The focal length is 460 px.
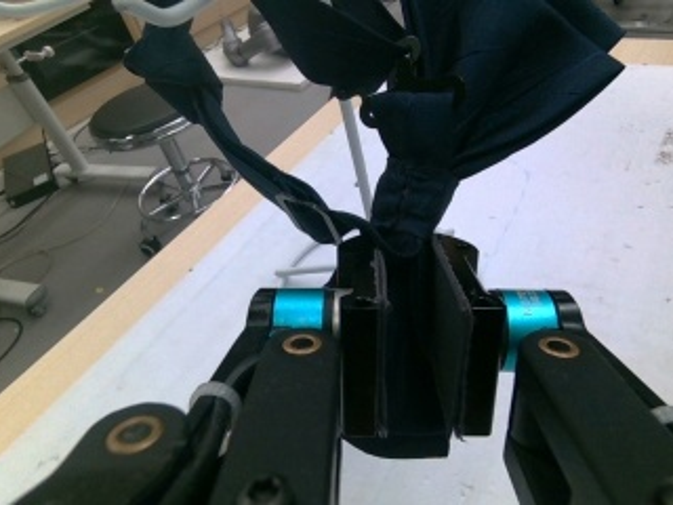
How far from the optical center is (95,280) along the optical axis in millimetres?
1399

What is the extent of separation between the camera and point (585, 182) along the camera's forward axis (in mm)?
331

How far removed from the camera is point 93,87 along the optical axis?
94.24 inches

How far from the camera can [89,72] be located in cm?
238.5

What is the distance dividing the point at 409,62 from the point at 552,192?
283mm

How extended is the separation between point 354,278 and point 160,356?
245 mm

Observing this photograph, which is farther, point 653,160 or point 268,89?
point 268,89

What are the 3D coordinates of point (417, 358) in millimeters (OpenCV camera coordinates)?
(17, 22, 95)

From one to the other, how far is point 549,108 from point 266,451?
7.6cm

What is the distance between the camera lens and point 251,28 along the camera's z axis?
234.5 centimetres

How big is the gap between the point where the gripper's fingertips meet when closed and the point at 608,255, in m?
0.228

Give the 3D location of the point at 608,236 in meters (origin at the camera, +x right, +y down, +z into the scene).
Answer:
(0.179, -0.010, 0.289)

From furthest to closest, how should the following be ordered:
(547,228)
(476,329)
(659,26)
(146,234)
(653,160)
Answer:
(659,26) > (146,234) > (653,160) > (547,228) > (476,329)

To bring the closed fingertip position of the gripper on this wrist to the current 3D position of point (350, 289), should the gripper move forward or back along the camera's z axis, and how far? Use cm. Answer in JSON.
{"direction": "back", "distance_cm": 2.6}

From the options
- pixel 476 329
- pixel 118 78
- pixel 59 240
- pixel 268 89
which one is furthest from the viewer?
pixel 118 78

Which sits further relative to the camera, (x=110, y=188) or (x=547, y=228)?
(x=110, y=188)

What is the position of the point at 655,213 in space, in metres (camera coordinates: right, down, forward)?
(0.216, -0.026, 0.296)

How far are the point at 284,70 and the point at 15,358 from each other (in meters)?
1.651

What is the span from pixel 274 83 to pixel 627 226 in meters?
2.082

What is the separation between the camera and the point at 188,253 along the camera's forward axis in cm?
39.3

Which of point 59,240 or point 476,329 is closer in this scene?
point 476,329

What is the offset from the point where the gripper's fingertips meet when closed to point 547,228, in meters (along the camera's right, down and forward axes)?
(0.129, -0.023, 0.194)

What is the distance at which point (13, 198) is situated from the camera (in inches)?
71.46

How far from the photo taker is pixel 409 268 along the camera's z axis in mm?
97

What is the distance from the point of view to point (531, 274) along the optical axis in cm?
28.1

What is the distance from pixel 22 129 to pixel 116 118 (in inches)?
27.32

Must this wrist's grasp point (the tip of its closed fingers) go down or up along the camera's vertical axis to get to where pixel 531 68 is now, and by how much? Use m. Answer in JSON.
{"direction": "up", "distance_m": 0.041}
